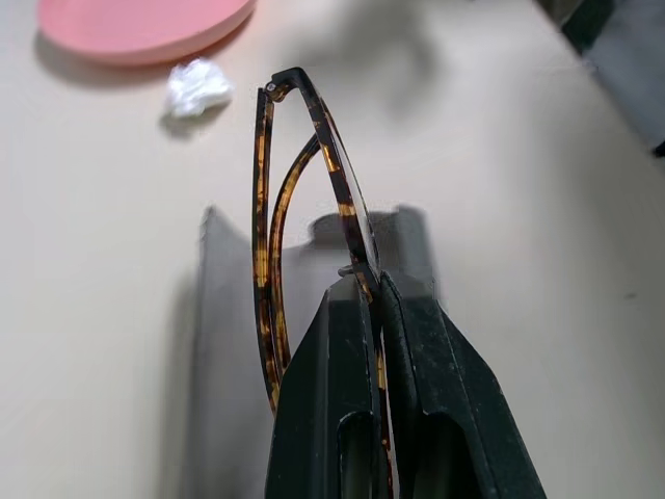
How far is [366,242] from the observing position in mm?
95

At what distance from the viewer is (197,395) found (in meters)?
0.186

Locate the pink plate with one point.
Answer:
[145,26]

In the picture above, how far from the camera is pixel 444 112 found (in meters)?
0.268

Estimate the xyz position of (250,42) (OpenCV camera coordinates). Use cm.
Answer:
(-6.4, -16.5, 32.5)

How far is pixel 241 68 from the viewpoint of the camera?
12.13 inches

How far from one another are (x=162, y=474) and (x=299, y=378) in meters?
0.146

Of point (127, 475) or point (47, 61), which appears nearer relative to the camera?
point (127, 475)

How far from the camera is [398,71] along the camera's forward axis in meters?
0.292

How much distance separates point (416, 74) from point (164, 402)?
0.842ft

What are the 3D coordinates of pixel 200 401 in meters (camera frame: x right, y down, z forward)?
(-0.059, 0.068, 0.185)

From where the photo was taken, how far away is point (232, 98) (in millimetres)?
292

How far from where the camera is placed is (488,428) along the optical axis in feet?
0.188

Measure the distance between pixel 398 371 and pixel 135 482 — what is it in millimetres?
160

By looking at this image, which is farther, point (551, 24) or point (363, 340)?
point (551, 24)

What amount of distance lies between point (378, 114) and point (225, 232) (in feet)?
0.412

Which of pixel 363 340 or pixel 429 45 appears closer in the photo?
pixel 363 340

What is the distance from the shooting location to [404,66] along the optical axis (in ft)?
0.965

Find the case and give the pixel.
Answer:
[223, 353]

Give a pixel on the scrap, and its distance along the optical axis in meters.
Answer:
(198, 85), 0.277 meters

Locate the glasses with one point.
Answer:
(346,209)
